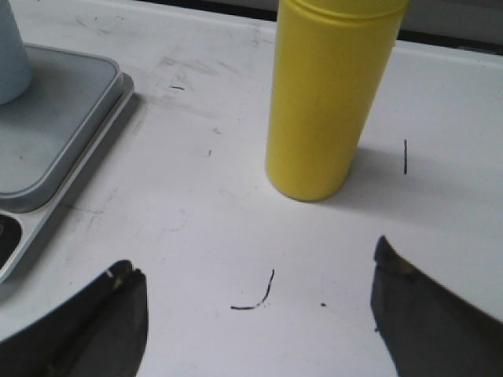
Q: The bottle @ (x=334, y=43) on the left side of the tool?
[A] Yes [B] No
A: [B]
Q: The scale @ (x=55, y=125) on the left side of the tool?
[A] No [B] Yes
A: [B]
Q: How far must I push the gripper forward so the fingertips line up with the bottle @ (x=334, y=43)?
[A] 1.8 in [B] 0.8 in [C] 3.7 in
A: [C]
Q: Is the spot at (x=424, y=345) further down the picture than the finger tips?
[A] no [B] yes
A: [B]
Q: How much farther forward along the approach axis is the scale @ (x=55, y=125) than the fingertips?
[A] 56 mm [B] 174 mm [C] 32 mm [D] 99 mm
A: [B]
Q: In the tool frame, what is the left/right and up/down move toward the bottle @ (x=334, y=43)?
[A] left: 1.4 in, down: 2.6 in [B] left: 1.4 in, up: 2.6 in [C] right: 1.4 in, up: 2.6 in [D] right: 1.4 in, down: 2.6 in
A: [C]
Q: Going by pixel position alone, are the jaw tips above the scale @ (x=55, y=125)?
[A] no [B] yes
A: [A]
